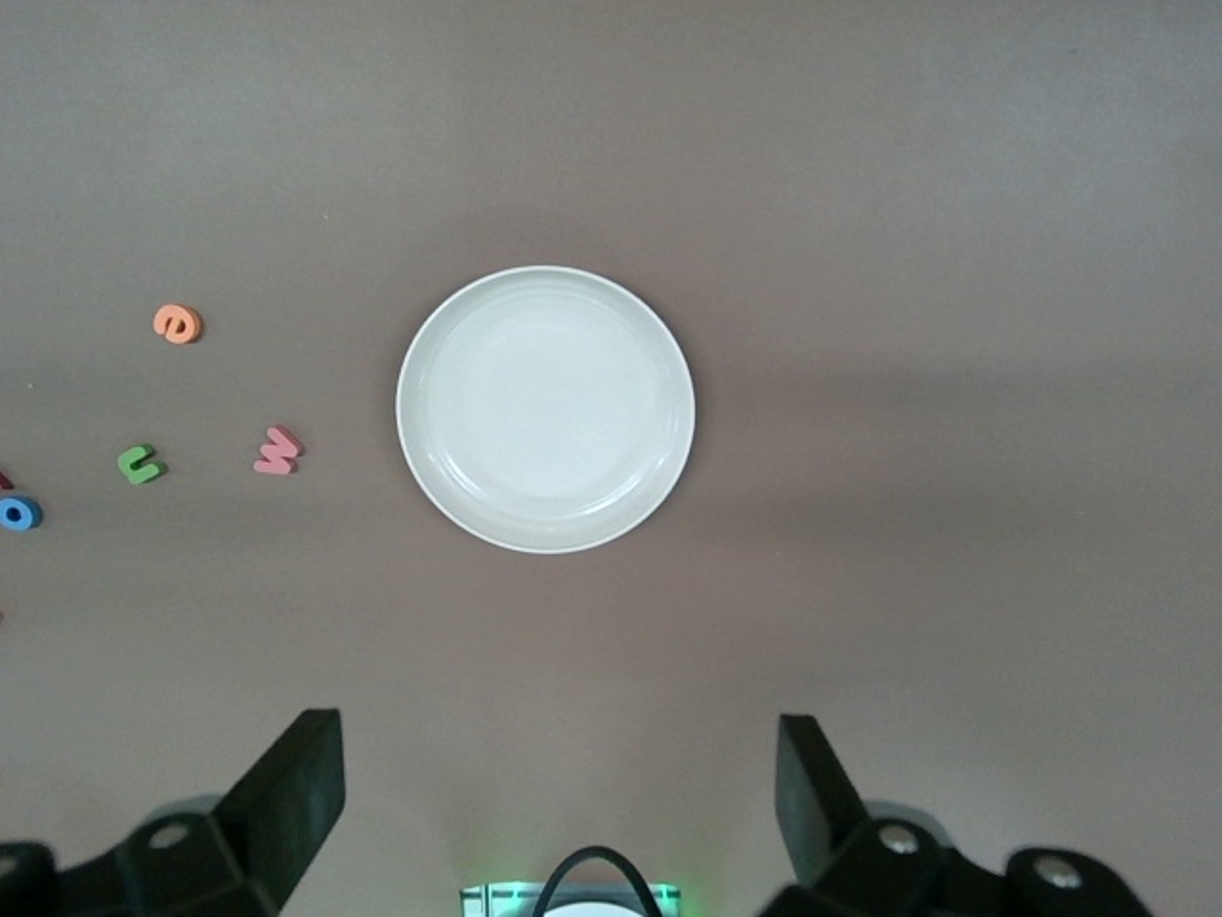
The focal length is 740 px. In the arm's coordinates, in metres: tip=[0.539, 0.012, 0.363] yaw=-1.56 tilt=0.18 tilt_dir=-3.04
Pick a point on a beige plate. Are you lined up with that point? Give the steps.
Beige plate: at (547, 409)
Where the gripper would land: (584, 394)
Error right in the image ≈ -0.027 m
Error up in the image ≈ -0.010 m
Image right, in the arm's axes = (cos(yaw), sin(yaw)) = (cos(-1.56), sin(-1.56)) = (0.011, -1.000)
Image up, in the arm's axes = (-sin(yaw), cos(yaw)) = (1.000, 0.011)
Move = error right * image right + error up * image up = -0.027 * (0.011, -1.000) + (-0.010) * (1.000, 0.011) = (-0.010, 0.027) m
Target = tip + move = (0.539, 0.012) + (-0.010, 0.027) = (0.529, 0.039) m
Distance to move = sqrt((-0.010)^2 + 0.027^2) = 0.029 m
Lined up (within 0.02 m)? 0.029 >= 0.02, so no
